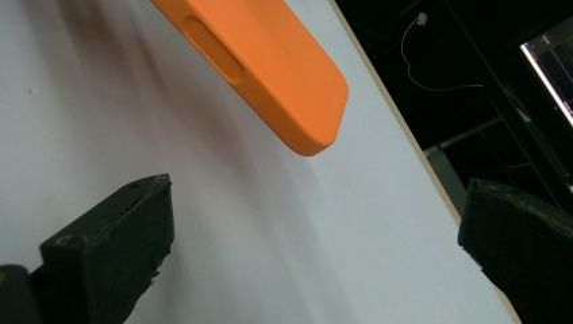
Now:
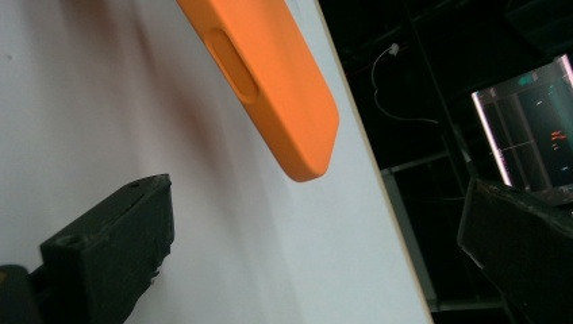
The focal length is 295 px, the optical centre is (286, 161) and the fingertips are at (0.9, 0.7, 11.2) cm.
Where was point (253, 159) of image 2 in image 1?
[273, 150]
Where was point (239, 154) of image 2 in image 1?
[258, 146]
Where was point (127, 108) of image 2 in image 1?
[141, 120]
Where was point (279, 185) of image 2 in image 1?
[305, 173]
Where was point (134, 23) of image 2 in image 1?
[139, 43]
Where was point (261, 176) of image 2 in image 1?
[284, 165]
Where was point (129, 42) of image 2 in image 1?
[136, 61]
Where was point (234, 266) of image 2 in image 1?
[267, 257]
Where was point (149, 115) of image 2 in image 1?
[162, 122]
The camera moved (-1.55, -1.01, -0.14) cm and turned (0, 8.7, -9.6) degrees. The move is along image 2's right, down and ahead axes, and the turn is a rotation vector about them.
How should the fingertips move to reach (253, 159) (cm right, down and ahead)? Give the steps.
Same point in image 1: (273, 150)
Lens distortion: small
Without the rotation = (273, 150) rotated by (0, -8.7, 9.6) degrees = (230, 144)
Parallax in x = 230 − 253 = -23 px
Pixels from centre = 230 − 286 = -56 px
Depth = (focal length × move right − pixels from centre × move ahead) / parallax = (295 × (-1.55) − (-56) × (-0.14)) / (-23) = (-457.25 − 7.84) / (-23) = -465.09 / (-23) = 20.2 cm
Right of the camera = (x − centre x) × depth / focal length = (253 − 286) × 20.2 / 295 = -2.3 cm
Down from the camera = (y − centre y) × depth / focal length = (159 − 161) × 20.2 / 295 = -0.1 cm
Offset = (right, down, depth) − fingertips = (-2.3, -0.1, 20.2) − (0.9, 0.7, 11.2) = (-3.2, -0.8, 9.0) cm
Between the fingers? no
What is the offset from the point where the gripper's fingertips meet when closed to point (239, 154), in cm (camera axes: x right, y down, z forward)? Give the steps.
Same point in image 1: (258, 146)
Lens distortion: small
Without the rotation = (258, 146) rotated by (0, -8.7, 9.6) degrees = (215, 137)
Parallax in x = 215 − 239 = -24 px
Pixels from centre = 215 − 286 = -71 px
Depth = (focal length × move right − pixels from centre × move ahead) / parallax = (295 × (-1.55) − (-71) × (-0.14)) / (-24) = (-457.25 − 9.94) / (-24) = -467.19 / (-24) = 19.5 cm
Right of the camera = (x − centre x) × depth / focal length = (239 − 286) × 19.5 / 295 = -3.1 cm
Down from the camera = (y − centre y) × depth / focal length = (154 − 161) × 19.5 / 295 = -0.5 cm
Offset = (right, down, depth) − fingertips = (-3.1, -0.5, 19.5) − (0.9, 0.7, 11.2) = (-4.0, -1.2, 8.3) cm
Between the fingers? no
